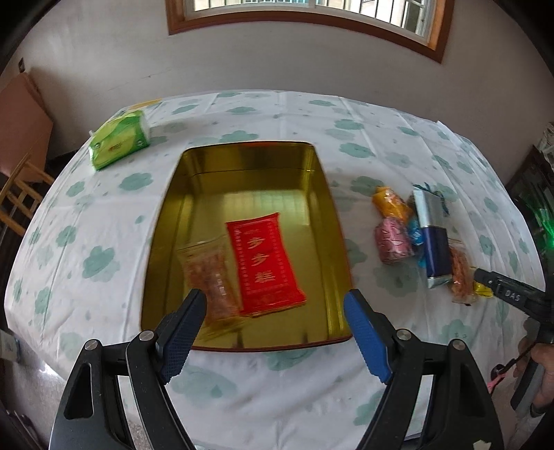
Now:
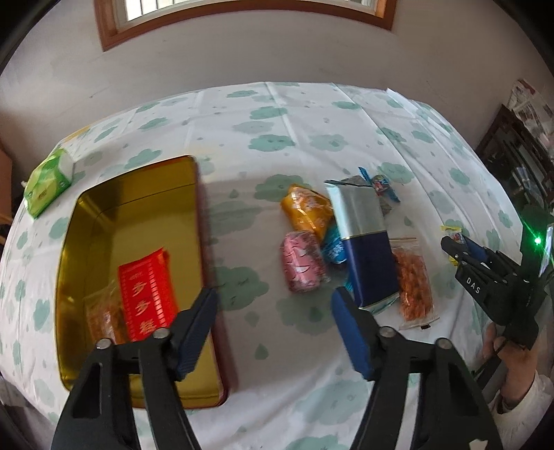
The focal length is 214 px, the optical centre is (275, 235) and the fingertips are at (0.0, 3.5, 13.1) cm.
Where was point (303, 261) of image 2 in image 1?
[398, 237]
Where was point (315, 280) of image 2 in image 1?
[406, 252]
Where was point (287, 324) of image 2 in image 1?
[380, 286]
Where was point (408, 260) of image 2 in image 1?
[457, 253]
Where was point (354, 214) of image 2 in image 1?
[430, 212]
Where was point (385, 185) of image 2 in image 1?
[442, 199]
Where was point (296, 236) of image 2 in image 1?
[393, 219]
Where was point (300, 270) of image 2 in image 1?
[396, 243]
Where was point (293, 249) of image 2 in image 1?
[391, 228]
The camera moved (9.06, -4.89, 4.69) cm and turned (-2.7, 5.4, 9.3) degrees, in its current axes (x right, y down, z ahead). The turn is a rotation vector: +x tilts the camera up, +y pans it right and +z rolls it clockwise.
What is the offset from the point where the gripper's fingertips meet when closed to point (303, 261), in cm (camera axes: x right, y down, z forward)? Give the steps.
In image 1: (398, 237)
Lens distortion: too large to triangulate
Depth by eye ≈ 17.3 cm
Right of the camera = (x - centre x) × depth / focal length = (303 - 275) × 17.3 / 214 = 2.3 cm
Down from the camera = (y - centre y) × depth / focal length = (261 - 235) × 17.3 / 214 = 2.1 cm
Offset = (right, down, depth) - fingertips = (2.3, 2.1, 17.3) - (0.0, 3.5, 13.1) = (2.3, -1.4, 4.2) cm
Between the fingers? no
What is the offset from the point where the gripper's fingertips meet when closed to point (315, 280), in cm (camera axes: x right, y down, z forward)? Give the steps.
In image 1: (406, 252)
Lens distortion: too large to triangulate
Depth by eye ≈ 16.7 cm
Right of the camera = (x - centre x) × depth / focal length = (315 - 275) × 16.7 / 214 = 3.1 cm
Down from the camera = (y - centre y) × depth / focal length = (280 - 235) × 16.7 / 214 = 3.5 cm
Offset = (right, down, depth) - fingertips = (3.1, 3.5, 16.7) - (0.0, 3.5, 13.1) = (3.1, 0.0, 3.6) cm
Between the fingers? no
